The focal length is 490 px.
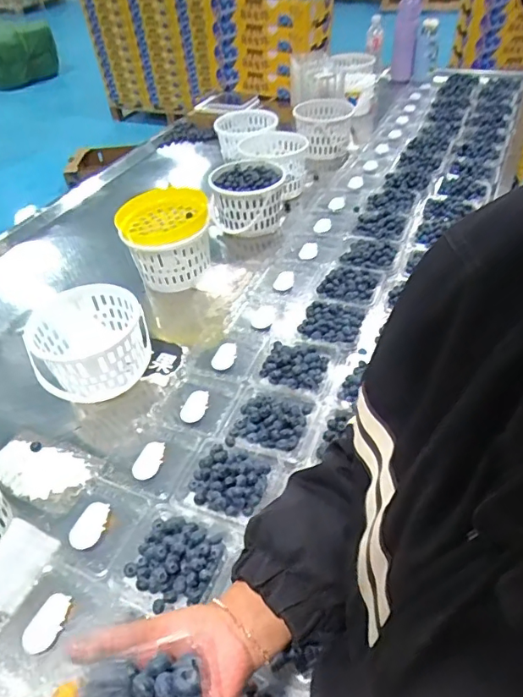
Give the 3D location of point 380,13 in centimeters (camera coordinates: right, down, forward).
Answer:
(52.0, -146.9, 213.5)

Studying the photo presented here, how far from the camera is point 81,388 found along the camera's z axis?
0.782m

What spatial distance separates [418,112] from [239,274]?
3.819 feet

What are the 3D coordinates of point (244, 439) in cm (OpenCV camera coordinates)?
(-2.4, 12.8, 68.5)

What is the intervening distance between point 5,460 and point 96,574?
0.271m

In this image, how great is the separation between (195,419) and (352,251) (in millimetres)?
508

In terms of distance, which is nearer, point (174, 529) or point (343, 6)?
point (174, 529)

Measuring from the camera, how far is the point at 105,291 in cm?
84.5

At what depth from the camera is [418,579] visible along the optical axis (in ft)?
0.642

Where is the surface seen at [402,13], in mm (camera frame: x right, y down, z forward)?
(626, -1487, 2167)

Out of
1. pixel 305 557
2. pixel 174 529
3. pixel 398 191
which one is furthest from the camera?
pixel 398 191

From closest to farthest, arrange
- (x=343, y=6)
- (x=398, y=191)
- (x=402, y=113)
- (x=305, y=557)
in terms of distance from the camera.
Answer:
1. (x=305, y=557)
2. (x=398, y=191)
3. (x=402, y=113)
4. (x=343, y=6)

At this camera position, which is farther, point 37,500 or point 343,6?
point 343,6

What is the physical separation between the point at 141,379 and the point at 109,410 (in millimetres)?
74

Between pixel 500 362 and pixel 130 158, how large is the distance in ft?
4.639

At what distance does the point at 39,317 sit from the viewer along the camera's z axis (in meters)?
0.810

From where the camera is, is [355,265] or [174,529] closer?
[174,529]

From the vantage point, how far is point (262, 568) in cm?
36.8

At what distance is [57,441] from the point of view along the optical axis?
2.478ft

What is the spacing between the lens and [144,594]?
0.561 m

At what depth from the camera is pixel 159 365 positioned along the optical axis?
86.0 centimetres

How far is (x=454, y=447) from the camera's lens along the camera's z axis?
21.0cm

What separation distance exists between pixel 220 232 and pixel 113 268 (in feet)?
0.922
